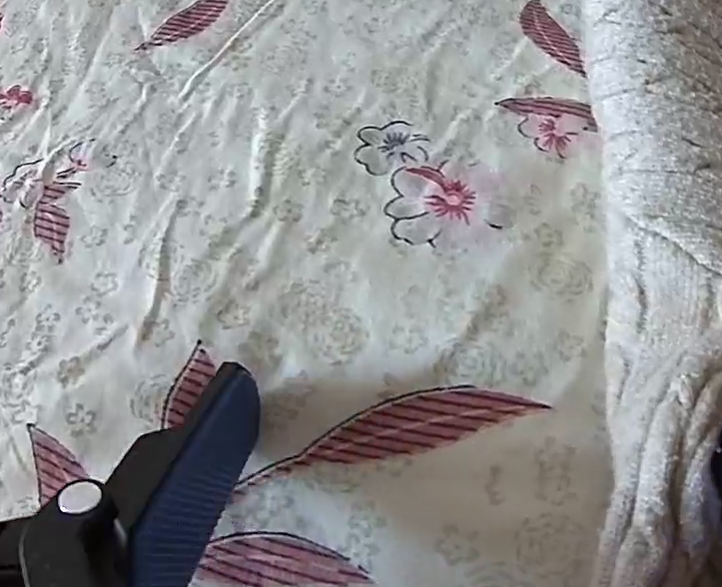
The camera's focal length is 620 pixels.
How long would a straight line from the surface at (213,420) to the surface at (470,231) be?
Roughly 7.5 cm in a straight line.
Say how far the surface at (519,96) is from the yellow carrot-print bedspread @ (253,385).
I can't spot any yellow carrot-print bedspread.
